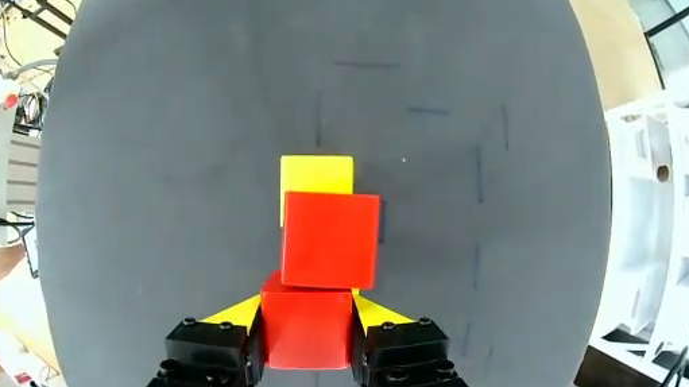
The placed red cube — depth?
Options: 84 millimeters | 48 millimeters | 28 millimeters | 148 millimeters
84 millimeters
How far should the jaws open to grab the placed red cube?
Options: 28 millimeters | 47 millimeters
28 millimeters
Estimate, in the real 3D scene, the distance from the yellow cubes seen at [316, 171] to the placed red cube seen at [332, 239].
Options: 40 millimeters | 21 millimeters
40 millimeters
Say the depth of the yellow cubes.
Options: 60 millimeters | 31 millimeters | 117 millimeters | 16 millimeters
117 millimeters
